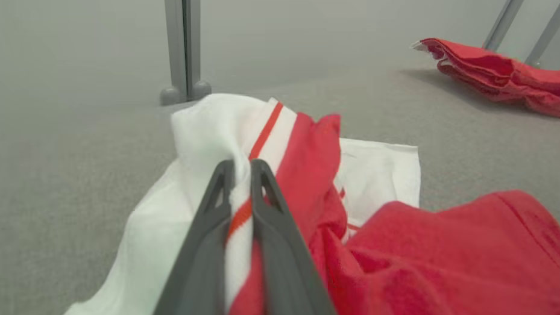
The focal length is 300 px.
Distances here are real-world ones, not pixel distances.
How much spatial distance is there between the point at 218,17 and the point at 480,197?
19.28 inches

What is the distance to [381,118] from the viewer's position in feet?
1.011

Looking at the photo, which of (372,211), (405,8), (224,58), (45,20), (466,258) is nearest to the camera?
(466,258)

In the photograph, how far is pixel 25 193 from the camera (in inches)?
6.73

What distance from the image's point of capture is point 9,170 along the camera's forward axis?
0.185 metres

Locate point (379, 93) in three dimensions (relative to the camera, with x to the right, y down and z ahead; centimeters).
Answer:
(11.7, -7.6, 36.4)

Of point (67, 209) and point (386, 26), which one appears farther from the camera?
point (386, 26)

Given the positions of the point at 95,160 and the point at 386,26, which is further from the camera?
the point at 386,26

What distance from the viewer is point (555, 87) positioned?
14.11 inches

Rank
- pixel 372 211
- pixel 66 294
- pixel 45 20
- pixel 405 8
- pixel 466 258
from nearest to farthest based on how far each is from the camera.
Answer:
1. pixel 66 294
2. pixel 466 258
3. pixel 372 211
4. pixel 45 20
5. pixel 405 8

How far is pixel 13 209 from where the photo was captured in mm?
159

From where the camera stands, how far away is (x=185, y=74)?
0.549 metres

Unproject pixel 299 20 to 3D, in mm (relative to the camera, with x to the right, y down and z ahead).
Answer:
(39, -285, 611)

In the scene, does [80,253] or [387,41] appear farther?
[387,41]

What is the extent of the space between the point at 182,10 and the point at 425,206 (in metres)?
0.472

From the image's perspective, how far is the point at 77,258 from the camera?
142 millimetres

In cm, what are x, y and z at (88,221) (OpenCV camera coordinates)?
(-11.2, 3.8, 16.1)

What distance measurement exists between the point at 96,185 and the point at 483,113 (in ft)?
1.308

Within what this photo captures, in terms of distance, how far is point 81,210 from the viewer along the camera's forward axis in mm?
166

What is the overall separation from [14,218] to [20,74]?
0.390 metres

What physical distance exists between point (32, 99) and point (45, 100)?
0.062 ft

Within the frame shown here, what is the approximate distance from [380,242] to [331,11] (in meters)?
0.597

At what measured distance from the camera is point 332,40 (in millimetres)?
687
